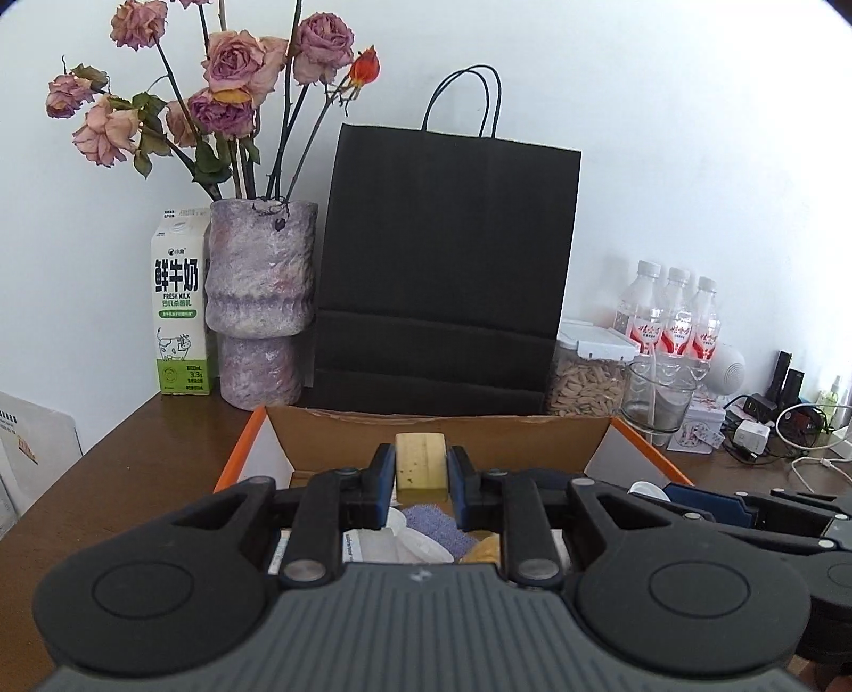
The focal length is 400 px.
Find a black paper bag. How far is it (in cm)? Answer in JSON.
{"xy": [448, 277], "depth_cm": 40.3}
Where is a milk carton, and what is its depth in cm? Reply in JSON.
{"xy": [180, 303], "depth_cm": 41.6}
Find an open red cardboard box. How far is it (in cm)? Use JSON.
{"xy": [524, 441], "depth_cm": 35.1}
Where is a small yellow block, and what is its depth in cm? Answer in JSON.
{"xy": [421, 459], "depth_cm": 14.0}
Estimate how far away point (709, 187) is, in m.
0.466
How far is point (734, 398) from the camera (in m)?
0.513
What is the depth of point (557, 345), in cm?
42.6
